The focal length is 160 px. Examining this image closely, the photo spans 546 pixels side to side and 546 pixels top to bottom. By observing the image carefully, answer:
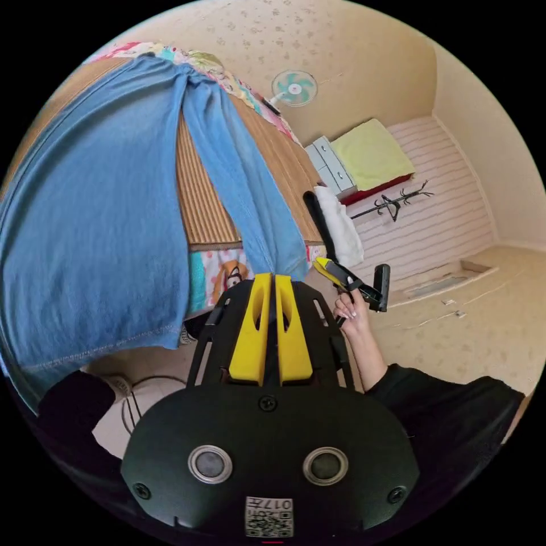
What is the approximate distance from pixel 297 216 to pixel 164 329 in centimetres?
52.4

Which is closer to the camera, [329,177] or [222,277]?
[222,277]

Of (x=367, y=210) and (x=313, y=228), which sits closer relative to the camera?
(x=313, y=228)

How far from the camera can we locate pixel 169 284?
0.163 m

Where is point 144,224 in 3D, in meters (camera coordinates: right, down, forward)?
(-0.152, -0.062, 0.140)

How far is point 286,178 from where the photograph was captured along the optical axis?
0.615 meters

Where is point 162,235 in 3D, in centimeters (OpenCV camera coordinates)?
(-13.5, -5.1, 15.7)

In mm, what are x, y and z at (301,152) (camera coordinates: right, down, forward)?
(196, -1021, 1050)

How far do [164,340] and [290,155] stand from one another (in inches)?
42.42

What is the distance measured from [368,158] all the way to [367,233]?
1.219 meters

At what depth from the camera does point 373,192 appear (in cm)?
205.8

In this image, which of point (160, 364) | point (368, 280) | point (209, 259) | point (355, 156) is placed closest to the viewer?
point (209, 259)

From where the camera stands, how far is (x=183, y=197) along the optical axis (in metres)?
0.211

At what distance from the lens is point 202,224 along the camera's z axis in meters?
0.229

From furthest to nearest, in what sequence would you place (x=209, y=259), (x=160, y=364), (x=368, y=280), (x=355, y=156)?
(x=368, y=280) → (x=355, y=156) → (x=160, y=364) → (x=209, y=259)

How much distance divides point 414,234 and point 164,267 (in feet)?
9.913

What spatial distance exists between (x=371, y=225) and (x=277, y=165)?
7.745 feet

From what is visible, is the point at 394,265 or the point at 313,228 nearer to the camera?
the point at 313,228

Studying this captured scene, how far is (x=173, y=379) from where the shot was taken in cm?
58.9

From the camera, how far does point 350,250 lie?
73.3cm

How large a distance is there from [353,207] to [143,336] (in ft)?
9.656

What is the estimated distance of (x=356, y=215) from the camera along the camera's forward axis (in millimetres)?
2214

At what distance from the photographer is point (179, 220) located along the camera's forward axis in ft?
0.593
